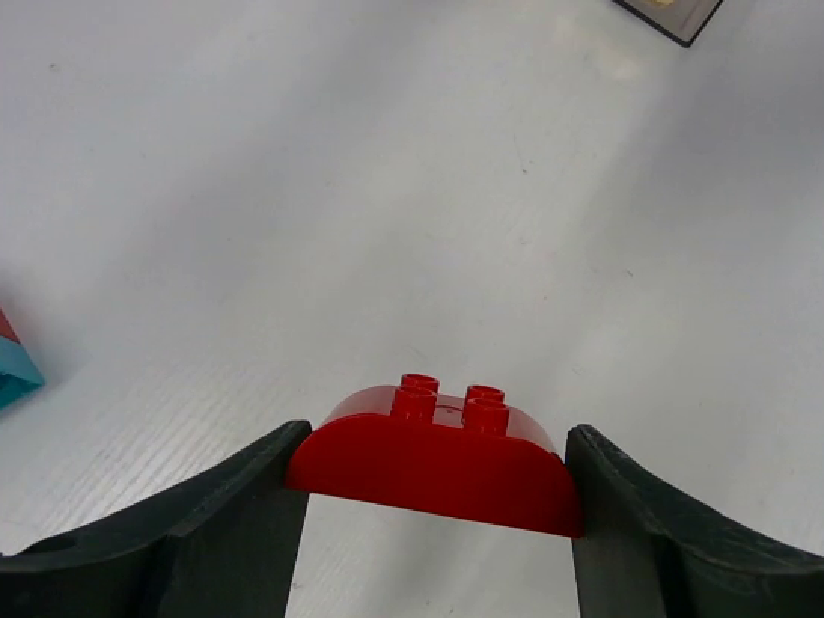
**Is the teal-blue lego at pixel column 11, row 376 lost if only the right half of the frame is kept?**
yes

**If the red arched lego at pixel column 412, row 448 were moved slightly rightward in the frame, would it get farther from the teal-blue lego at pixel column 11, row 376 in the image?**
yes

